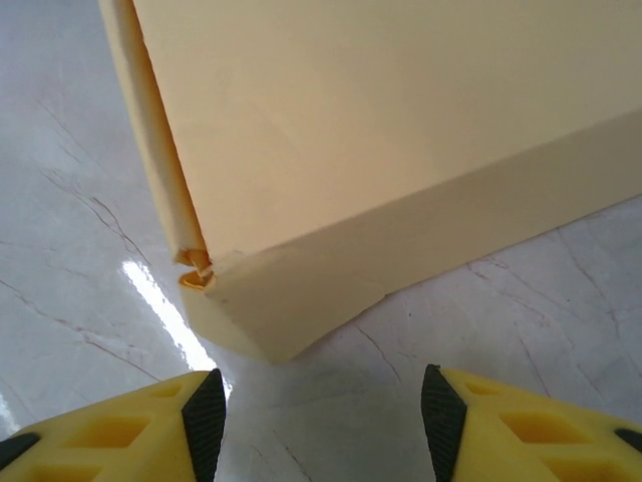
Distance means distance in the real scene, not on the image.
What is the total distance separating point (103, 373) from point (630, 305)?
0.151m

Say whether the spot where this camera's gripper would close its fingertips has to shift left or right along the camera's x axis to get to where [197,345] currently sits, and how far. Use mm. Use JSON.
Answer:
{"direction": "left", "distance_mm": 37}

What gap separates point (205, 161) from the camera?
83 mm

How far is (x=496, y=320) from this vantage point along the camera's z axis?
106mm

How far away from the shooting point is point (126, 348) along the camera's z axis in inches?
4.76

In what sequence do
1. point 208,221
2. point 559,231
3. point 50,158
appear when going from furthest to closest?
1. point 50,158
2. point 559,231
3. point 208,221

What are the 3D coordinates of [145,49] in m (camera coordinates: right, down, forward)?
(-0.039, -0.044, 0.089)

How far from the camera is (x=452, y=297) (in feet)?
0.357

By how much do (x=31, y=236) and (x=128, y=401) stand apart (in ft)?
0.296

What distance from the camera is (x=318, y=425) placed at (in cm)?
11.0

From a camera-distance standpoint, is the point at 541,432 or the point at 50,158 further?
the point at 50,158

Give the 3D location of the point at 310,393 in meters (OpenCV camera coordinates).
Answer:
(-0.002, 0.043, 0.111)

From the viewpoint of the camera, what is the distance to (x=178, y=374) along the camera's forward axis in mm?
118

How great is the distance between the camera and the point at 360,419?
0.108 m

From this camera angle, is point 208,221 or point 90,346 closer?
point 208,221

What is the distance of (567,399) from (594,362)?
0.012 meters

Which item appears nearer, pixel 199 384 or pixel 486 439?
pixel 486 439

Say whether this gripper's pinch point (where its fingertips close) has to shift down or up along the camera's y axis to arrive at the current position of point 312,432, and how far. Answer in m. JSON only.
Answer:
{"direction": "down", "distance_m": 0.018}

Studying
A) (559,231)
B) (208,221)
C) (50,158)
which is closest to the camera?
(208,221)

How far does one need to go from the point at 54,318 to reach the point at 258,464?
8.0cm

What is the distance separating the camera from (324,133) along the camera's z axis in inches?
3.20

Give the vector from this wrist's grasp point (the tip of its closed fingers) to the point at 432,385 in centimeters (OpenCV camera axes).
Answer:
(2.4, -0.4, -0.8)

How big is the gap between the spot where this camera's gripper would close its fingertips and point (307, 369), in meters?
0.020

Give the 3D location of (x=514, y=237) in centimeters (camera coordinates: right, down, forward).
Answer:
(5.3, -0.1, 10.4)

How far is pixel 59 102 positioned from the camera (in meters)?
0.139

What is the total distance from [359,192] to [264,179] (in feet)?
0.064

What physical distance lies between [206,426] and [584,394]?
0.094m
